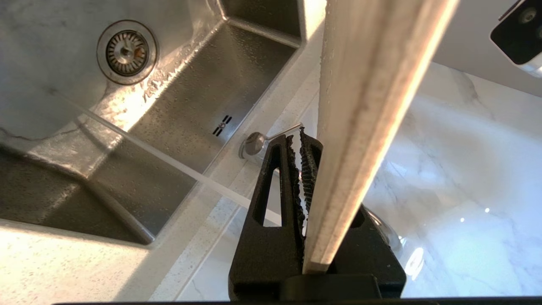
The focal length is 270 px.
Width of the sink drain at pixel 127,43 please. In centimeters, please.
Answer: 11.0 cm
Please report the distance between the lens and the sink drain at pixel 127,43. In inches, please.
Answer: 19.4 in
